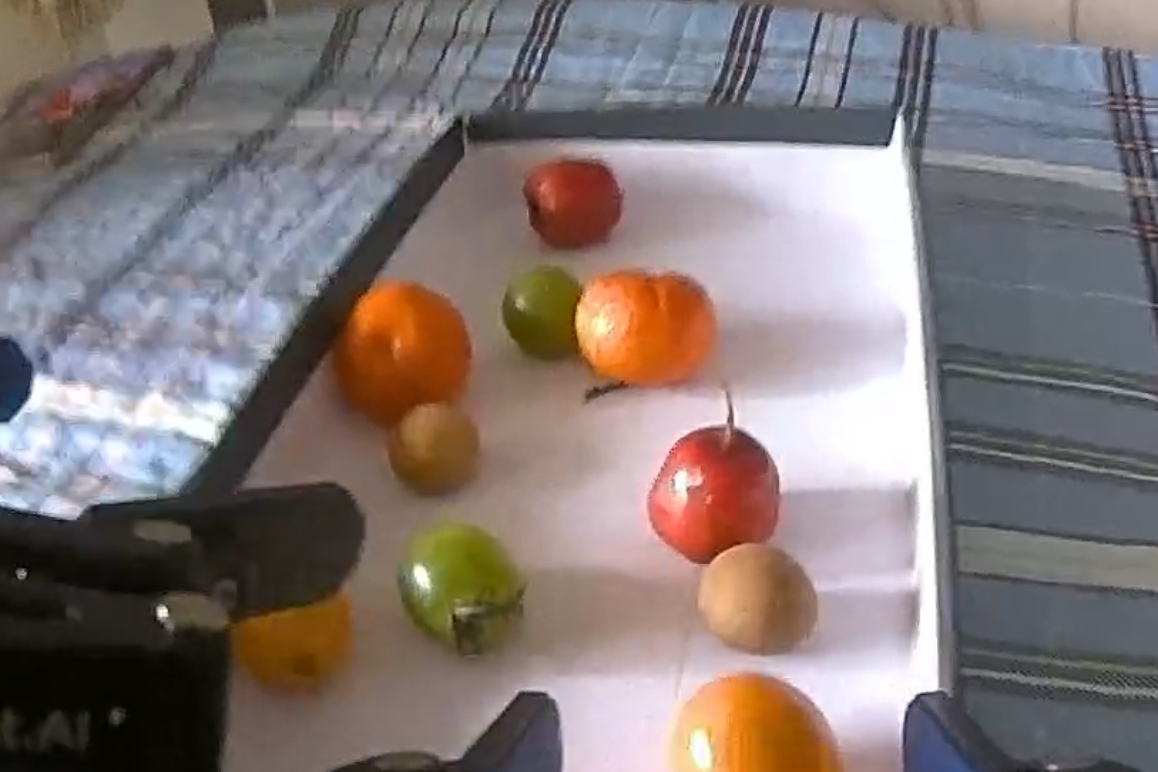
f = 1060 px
How far is the red apple at (569,197) from where the picture was taken (inches)?
=> 14 inches
The orange fruit at (751,742) or the green fruit at (457,576), farther from camera?
=> The green fruit
Measured side to side, is the red apple at (569,197) larger than 0.6 inches? (yes/no)
=> Yes
Straight-line distance, the green fruit at (457,576) to the orange fruit at (751,742) (inches)?
=> 3 inches
